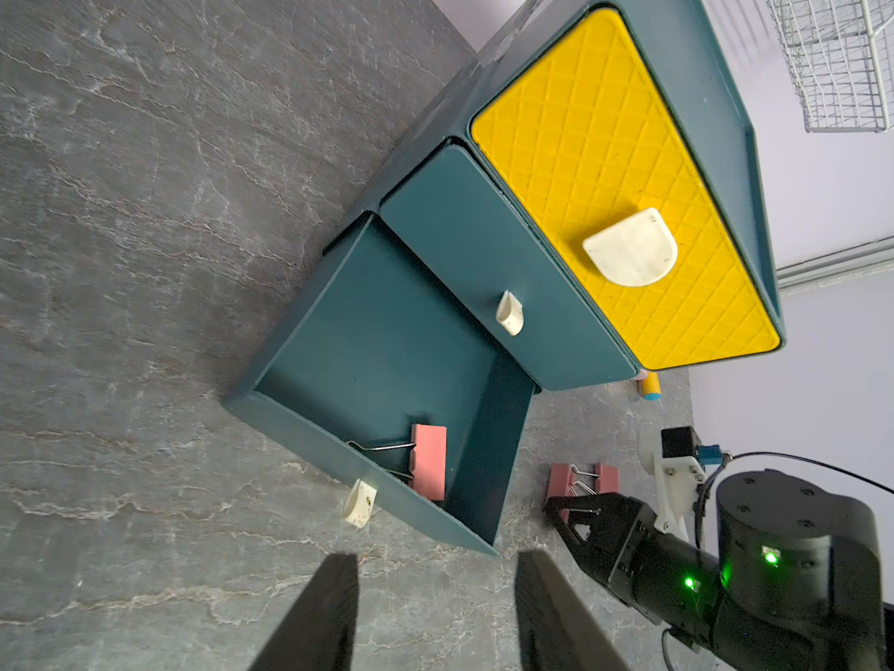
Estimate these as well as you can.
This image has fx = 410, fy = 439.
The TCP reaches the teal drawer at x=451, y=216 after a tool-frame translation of 1 cm right, 5 cm up and 16 cm forward.
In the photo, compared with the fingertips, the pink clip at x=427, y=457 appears higher.
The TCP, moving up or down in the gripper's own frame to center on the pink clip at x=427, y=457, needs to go 12 cm down.
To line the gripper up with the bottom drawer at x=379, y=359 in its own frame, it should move 4 cm left and 6 cm down.
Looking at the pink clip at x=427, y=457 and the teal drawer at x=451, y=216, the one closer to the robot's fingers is the teal drawer.
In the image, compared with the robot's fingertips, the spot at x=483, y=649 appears lower.
